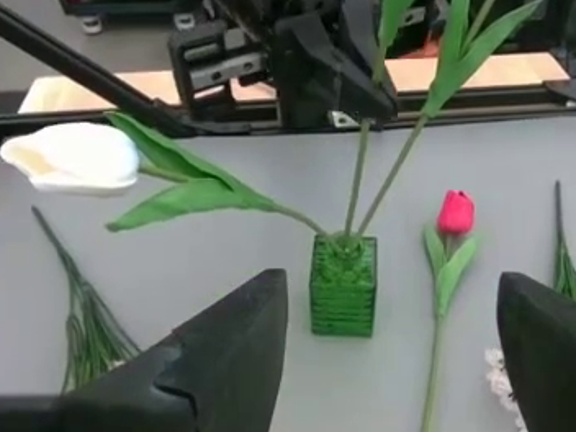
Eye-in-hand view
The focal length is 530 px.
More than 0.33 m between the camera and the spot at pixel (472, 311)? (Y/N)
Y
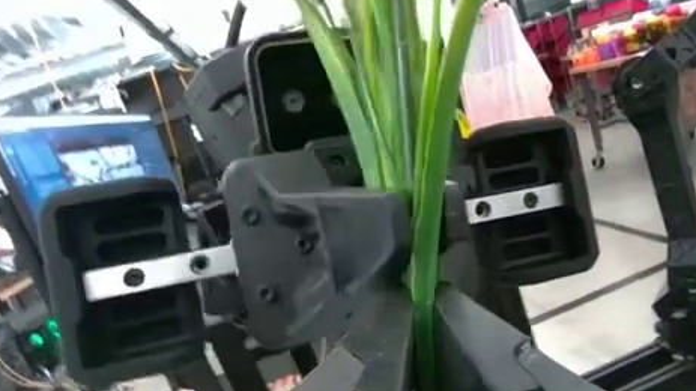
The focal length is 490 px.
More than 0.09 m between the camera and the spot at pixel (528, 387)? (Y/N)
N
